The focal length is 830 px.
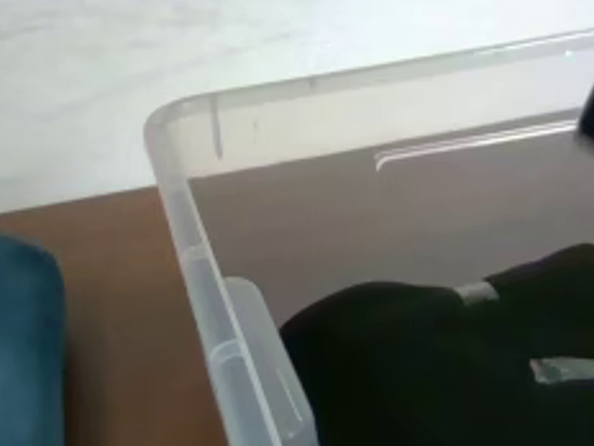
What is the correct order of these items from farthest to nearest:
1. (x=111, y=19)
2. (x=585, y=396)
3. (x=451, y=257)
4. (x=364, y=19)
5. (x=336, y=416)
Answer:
(x=364, y=19), (x=111, y=19), (x=451, y=257), (x=336, y=416), (x=585, y=396)

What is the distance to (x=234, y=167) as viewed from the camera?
0.372 meters

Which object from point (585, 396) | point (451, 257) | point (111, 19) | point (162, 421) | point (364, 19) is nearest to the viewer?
point (585, 396)

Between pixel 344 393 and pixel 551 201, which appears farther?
pixel 551 201

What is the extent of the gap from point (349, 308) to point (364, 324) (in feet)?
0.056

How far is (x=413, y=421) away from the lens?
26.5 cm

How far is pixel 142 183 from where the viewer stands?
2.049ft

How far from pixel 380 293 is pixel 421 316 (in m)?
0.029

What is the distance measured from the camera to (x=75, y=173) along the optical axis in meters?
0.608

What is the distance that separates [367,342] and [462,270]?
12.5 centimetres

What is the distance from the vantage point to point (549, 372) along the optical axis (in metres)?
0.274

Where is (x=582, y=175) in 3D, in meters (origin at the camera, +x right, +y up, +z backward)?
(0.125, 0.020, -0.411)

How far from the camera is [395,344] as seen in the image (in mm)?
297

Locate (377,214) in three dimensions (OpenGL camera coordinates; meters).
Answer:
(0.035, 0.003, -0.395)

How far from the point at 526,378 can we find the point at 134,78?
1.311 feet

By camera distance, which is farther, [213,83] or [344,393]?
[213,83]

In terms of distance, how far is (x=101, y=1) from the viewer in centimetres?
56.5

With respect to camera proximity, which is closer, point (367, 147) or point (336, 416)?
point (336, 416)

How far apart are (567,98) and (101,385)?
0.821 feet

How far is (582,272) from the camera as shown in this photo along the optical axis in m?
0.339

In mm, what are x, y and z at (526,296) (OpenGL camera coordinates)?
(81, -27, -322)

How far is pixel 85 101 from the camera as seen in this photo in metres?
0.589

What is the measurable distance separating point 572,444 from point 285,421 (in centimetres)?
10.5
